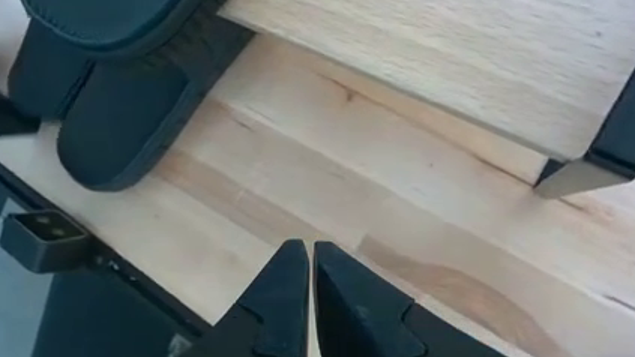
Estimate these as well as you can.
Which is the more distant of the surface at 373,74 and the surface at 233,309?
The surface at 373,74 is further.
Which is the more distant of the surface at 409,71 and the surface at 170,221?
The surface at 170,221 is further.
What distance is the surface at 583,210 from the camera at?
Looks like 27.1 centimeters.
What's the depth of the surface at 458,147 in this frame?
It's roughly 29.2 centimeters from the lens.
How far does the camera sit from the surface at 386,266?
It's 30.1 centimeters away.
